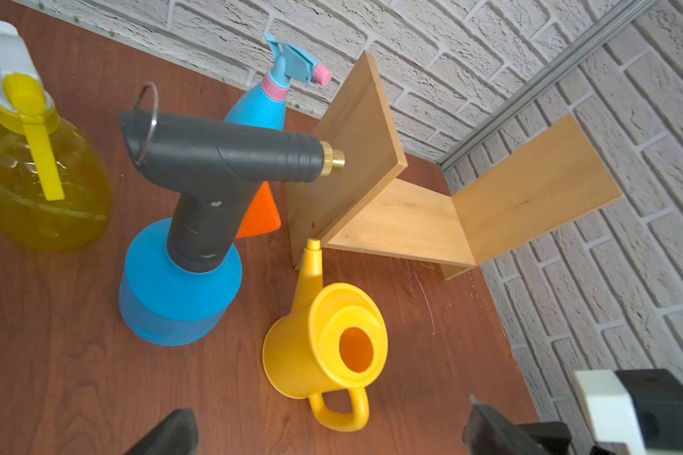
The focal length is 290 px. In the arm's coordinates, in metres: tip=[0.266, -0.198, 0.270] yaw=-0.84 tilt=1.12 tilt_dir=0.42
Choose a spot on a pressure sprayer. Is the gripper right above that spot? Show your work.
Pressure sprayer: at (207, 159)
Going straight down, the gripper lands at: (188, 437)
Offset right in the image ≈ -0.058 m, after correcting for the viewing angle (in raw pixels, the point is right of the landing spot)
Offset up in the image ≈ 0.097 m
Image right, in the arm's axes = (cos(yaw), sin(yaw)) = (cos(-0.84), sin(-0.84)) = (0.667, -0.745)
Image up, in the arm's axes = (-sin(yaw), cos(yaw)) = (0.745, 0.667)
Move = offset right × image right + offset up × image up = -0.058 × (0.667, -0.745) + 0.097 × (0.745, 0.667) = (0.034, 0.108) m
Goal = tip + move = (0.266, -0.198) + (0.034, 0.108) = (0.300, -0.090) m
Distance to move = √(0.034² + 0.108²) = 0.113 m
Lined up (within 0.02 m)? 0.113 ≥ 0.02, so no
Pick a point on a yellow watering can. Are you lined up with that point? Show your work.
Yellow watering can: at (325, 345)
Going straight down, the gripper lands at: (188, 437)
Offset right in the image ≈ 0.082 m
Offset up in the image ≈ 0.066 m
Image right, in the arm's axes = (cos(yaw), sin(yaw)) = (cos(-0.84), sin(-0.84)) = (0.667, -0.745)
Image up, in the arm's axes = (-sin(yaw), cos(yaw)) = (0.745, 0.667)
Move = offset right × image right + offset up × image up = 0.082 × (0.667, -0.745) + 0.066 × (0.745, 0.667) = (0.104, -0.017) m
Goal = tip + move = (0.266, -0.198) + (0.104, -0.017) = (0.370, -0.215) m
Distance to move = √(0.104² + (-0.017)²) = 0.105 m
Lined up (within 0.02 m)? 0.105 ≥ 0.02, so no
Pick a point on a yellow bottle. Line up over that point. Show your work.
Yellow bottle: at (65, 215)
Going straight down, the gripper lands at: (188, 437)
Offset right in the image ≈ -0.146 m
Offset up in the image ≈ 0.150 m
Image right, in the arm's axes = (cos(yaw), sin(yaw)) = (cos(-0.84), sin(-0.84)) = (0.667, -0.745)
Image up, in the arm's axes = (-sin(yaw), cos(yaw)) = (0.745, 0.667)
Move = offset right × image right + offset up × image up = -0.146 × (0.667, -0.745) + 0.150 × (0.745, 0.667) = (0.014, 0.209) m
Goal = tip + move = (0.266, -0.198) + (0.014, 0.209) = (0.280, 0.011) m
Distance to move = √(0.014² + 0.209²) = 0.209 m
Lined up to begin with (within 0.02 m)? 0.209 ≥ 0.02, so no
